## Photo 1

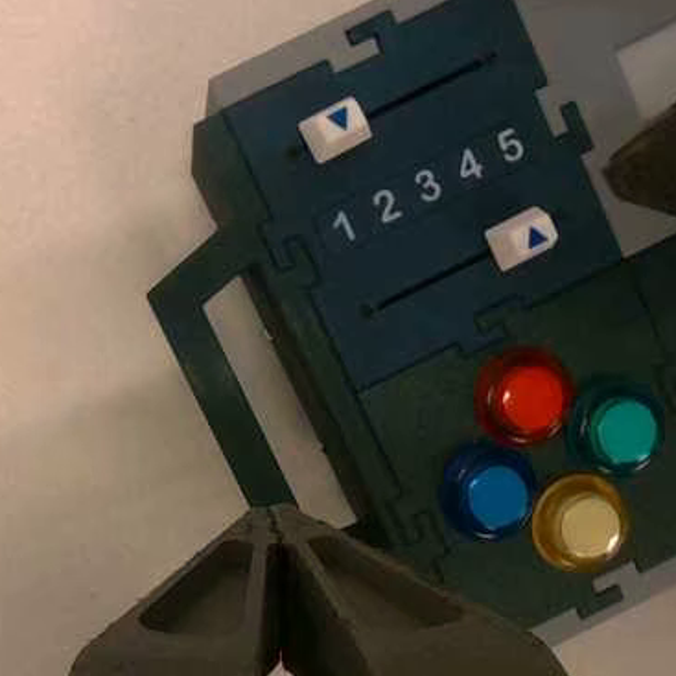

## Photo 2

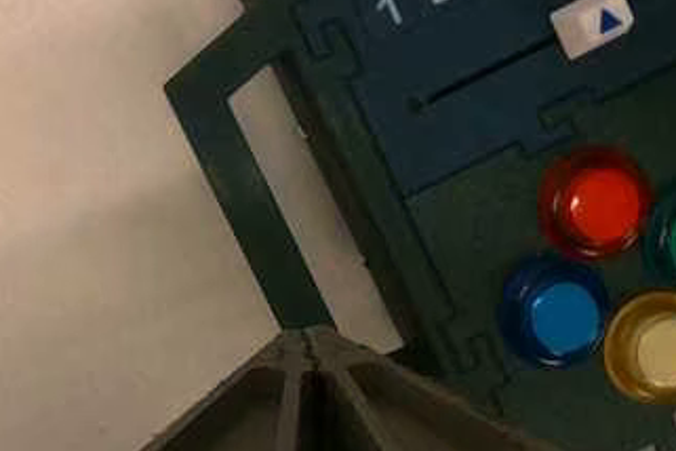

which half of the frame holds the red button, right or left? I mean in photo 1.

right

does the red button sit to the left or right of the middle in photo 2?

right

